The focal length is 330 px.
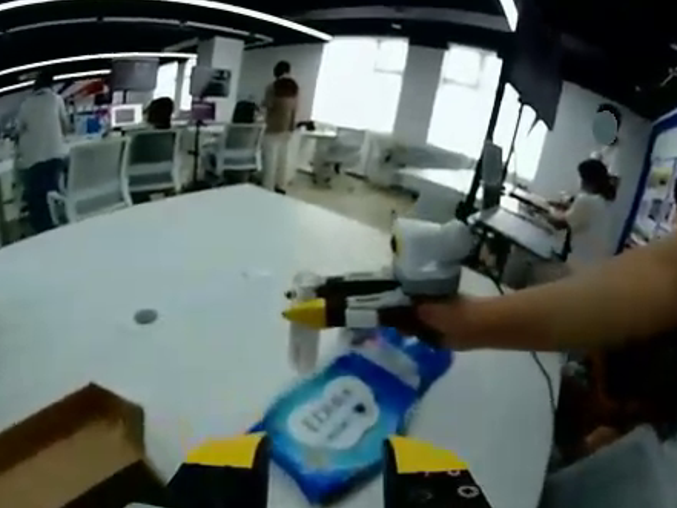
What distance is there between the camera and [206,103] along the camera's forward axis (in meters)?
3.321

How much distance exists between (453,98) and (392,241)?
5013 millimetres

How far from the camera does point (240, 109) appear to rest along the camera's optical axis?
3024 millimetres

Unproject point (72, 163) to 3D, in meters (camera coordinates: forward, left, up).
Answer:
(1.424, 1.593, 0.602)

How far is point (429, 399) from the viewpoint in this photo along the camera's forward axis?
399 millimetres

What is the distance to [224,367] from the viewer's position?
1.293 ft

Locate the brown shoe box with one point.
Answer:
(17,476)

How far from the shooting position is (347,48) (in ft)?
16.188

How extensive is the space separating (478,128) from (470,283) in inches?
175.58

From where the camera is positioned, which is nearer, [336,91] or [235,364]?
[235,364]

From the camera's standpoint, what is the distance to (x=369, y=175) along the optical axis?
16.223ft

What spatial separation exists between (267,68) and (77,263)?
645.3cm

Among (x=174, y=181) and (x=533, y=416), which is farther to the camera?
(x=174, y=181)

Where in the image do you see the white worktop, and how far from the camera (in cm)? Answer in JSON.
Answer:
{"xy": [111, 300], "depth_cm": 46.5}

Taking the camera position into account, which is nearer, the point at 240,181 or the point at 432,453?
the point at 432,453

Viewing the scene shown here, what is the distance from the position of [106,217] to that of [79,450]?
784 mm

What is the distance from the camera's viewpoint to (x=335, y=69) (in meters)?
5.126

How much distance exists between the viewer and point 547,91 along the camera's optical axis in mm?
864

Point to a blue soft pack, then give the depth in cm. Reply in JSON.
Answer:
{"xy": [349, 416], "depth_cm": 31.3}

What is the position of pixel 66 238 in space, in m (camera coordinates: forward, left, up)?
(0.633, 0.711, 0.061)
